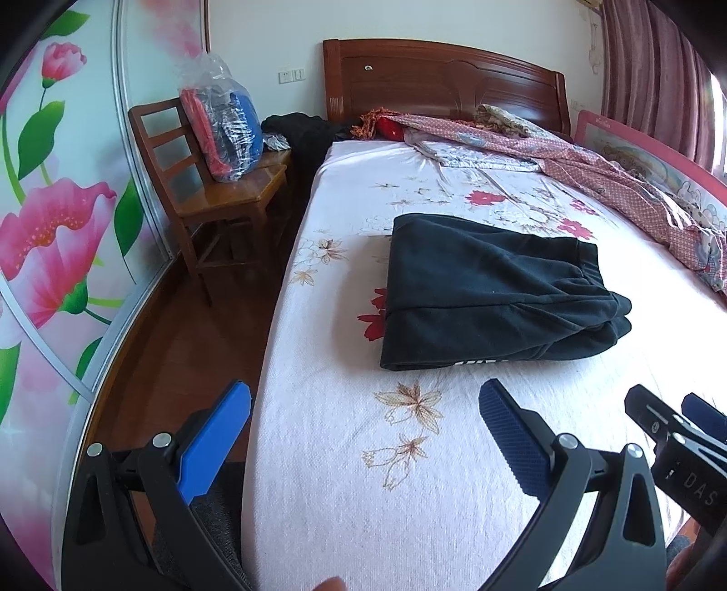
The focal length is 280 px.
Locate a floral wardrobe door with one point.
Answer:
(50,227)

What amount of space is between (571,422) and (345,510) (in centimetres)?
22.1

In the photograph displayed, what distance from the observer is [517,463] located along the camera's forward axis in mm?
71

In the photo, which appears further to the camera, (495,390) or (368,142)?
(368,142)

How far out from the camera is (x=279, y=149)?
127.3 centimetres

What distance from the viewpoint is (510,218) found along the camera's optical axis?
506 millimetres

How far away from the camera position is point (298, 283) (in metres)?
0.361

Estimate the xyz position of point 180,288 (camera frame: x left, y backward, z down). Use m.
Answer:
(0.926, -1.203, -0.088)

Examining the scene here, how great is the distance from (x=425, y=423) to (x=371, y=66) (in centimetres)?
190.9

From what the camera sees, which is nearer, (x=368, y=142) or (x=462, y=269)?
(x=462, y=269)

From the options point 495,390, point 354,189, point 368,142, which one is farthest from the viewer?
point 368,142

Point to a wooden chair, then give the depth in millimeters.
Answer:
(205,191), 915 millimeters

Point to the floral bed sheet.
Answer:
(364, 455)

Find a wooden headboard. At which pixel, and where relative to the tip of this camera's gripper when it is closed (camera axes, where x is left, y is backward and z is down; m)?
[445,77], offset (-0.546, -1.173, -1.514)

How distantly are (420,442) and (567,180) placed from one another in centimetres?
107.2

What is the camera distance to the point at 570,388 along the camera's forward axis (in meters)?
0.223

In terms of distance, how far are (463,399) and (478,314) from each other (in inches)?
3.07

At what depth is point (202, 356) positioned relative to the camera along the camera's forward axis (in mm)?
916

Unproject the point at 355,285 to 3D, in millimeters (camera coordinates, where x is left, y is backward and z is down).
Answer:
(8, -355, -25)

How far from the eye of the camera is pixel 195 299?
44.93 inches

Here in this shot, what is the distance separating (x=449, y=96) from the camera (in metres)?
1.383
